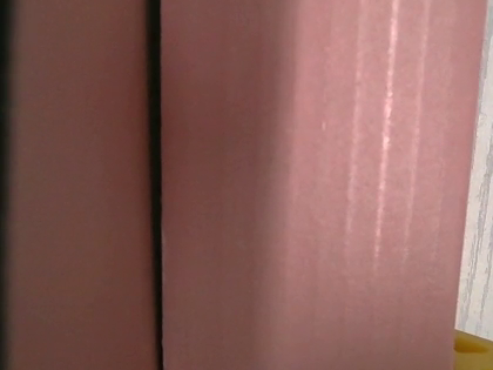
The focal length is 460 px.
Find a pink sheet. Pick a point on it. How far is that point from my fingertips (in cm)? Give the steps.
Where the fingertips would meet: pixel (315, 344), depth ≈ 9.3 cm
Pink sheet: pixel (324, 14), depth ≈ 5.5 cm
Forward = object depth − fingertip depth = 5.5 − 9.3 = -3.8 cm
Right of the fingertips ≈ 0.0 cm
Down from the fingertips ≈ -5.4 cm
Total distance = √(forward² + right² + down²) = √((-3.8)² + 0.0² + (-5.4)²) = 6.6 cm
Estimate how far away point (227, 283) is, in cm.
6.1
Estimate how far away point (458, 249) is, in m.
0.07
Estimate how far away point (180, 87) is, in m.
0.06
